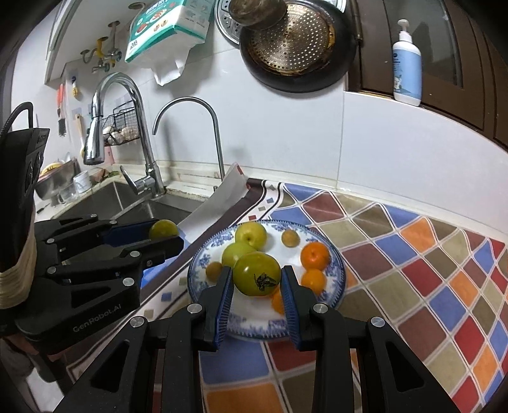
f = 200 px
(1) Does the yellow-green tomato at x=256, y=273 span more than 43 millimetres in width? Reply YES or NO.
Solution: NO
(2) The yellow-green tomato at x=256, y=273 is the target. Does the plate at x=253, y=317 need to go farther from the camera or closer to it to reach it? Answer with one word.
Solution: closer
